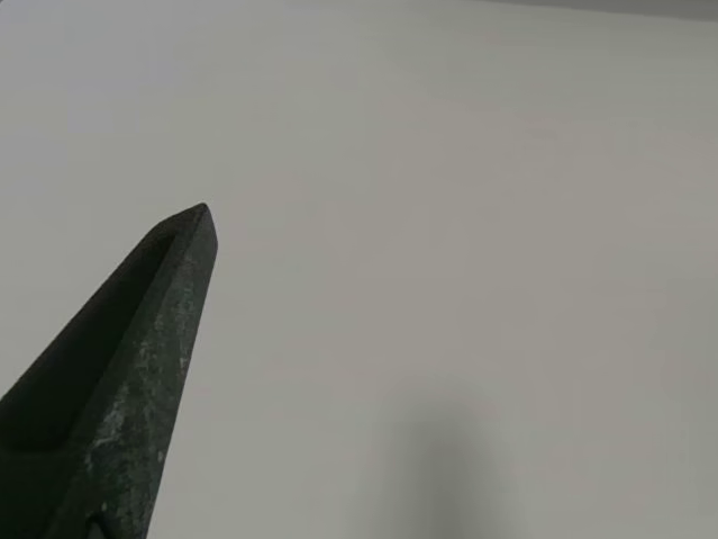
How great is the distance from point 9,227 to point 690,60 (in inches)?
12.68

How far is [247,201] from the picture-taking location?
279 millimetres

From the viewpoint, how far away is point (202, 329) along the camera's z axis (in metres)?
0.236

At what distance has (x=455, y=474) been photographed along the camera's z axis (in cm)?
20.0

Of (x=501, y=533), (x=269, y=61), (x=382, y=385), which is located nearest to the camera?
(x=501, y=533)

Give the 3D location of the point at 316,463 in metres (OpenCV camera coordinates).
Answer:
(-0.011, 0.053, 0.203)

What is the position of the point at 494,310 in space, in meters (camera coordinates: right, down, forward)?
(0.046, 0.013, 0.242)

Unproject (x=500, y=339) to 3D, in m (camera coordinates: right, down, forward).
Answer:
(0.046, 0.022, 0.233)

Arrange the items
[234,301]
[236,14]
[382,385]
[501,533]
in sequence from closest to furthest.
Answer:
[501,533] → [382,385] → [234,301] → [236,14]

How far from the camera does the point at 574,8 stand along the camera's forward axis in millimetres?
396

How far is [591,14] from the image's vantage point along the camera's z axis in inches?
15.39

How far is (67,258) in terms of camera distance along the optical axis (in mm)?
258

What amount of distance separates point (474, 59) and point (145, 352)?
299 millimetres

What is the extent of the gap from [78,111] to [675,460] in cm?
27.0

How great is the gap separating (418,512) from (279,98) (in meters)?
0.201

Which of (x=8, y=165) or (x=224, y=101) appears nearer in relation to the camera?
(x=8, y=165)

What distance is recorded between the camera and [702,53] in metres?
0.363

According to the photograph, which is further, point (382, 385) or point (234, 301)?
point (234, 301)

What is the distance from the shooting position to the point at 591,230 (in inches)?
10.57

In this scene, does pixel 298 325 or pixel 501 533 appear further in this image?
pixel 298 325

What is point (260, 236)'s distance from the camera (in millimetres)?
266

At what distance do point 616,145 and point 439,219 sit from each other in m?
0.094

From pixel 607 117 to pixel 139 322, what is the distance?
278mm
